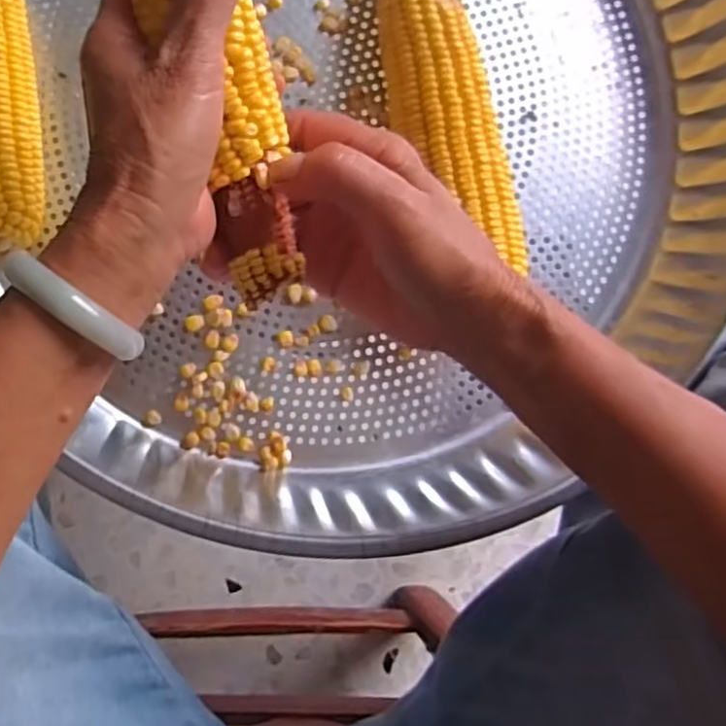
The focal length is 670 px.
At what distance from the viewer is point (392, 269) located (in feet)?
0.894

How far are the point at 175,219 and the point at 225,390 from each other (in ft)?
0.566

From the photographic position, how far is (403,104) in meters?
0.376

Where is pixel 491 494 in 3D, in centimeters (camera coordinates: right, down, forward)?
(6.0, 6.5, 38.8)

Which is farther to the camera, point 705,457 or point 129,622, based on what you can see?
point 129,622

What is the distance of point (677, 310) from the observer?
1.405 ft

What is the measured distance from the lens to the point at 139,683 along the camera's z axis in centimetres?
36.8

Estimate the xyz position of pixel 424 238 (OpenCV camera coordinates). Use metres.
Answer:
(0.020, -0.049, 0.261)

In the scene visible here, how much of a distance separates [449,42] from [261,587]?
0.585 metres

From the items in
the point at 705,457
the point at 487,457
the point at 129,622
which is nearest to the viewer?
the point at 705,457

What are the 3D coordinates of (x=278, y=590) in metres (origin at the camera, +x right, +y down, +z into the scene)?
(-0.102, 0.237, 0.751)

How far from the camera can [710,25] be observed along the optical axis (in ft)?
1.433

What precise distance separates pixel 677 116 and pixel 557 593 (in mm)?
296

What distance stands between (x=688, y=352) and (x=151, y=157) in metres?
0.321

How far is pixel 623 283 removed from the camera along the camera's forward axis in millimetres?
452

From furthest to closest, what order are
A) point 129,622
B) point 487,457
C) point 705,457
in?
point 487,457, point 129,622, point 705,457

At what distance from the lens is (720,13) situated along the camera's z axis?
1.416 ft

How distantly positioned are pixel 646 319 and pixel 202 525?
0.928 feet

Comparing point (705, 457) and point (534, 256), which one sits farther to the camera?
point (534, 256)

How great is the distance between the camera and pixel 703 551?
1.030 feet

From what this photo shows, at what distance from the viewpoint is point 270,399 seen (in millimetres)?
396

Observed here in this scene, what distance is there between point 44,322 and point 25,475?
0.191 feet

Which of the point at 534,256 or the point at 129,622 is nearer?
the point at 129,622
